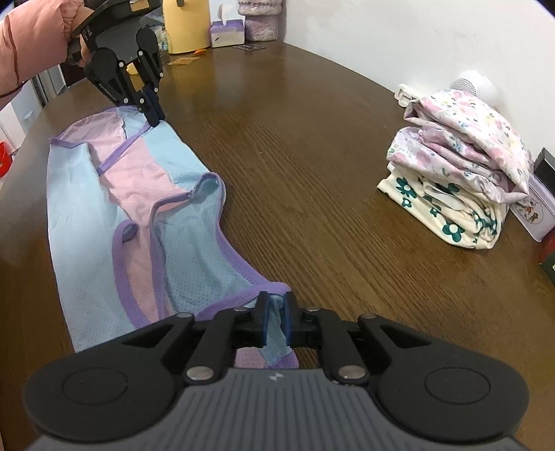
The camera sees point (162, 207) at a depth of 22.9 centimeters.
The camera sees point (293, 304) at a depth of 11.2 centimeters.
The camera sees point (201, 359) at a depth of 6.1 centimeters.
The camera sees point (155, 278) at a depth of 18.9 centimeters.
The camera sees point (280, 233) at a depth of 22.3 centimeters.
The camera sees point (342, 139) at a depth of 31.2 centimeters.
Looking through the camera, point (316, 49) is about 57.0 centimeters away.
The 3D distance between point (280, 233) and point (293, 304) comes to 11.6 centimeters.
